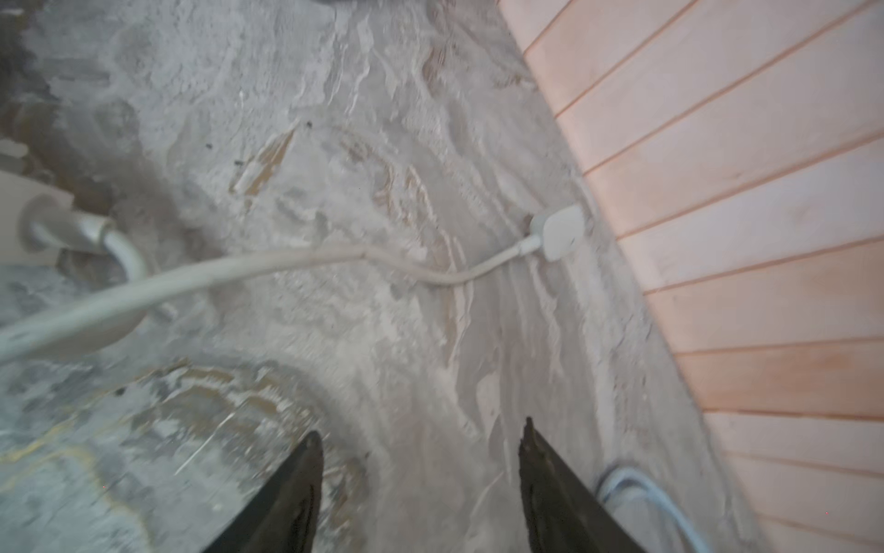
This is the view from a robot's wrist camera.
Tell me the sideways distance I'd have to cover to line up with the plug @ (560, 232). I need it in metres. About 0.108 m to the right, I think.
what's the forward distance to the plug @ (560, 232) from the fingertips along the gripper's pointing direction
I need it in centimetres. Approximately 17.5 cm.
